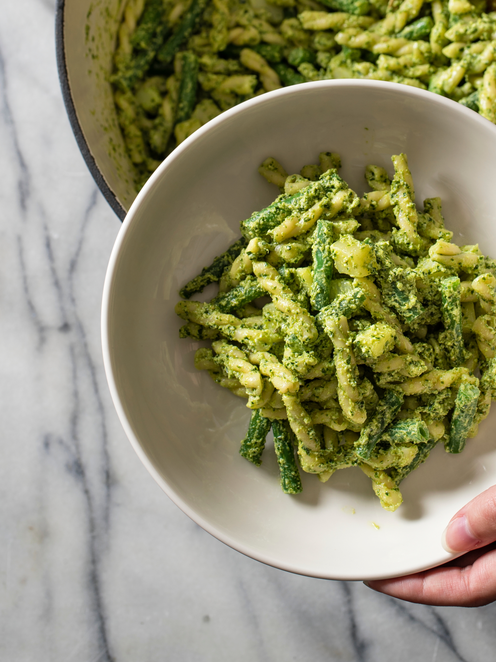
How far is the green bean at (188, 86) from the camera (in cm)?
54.0
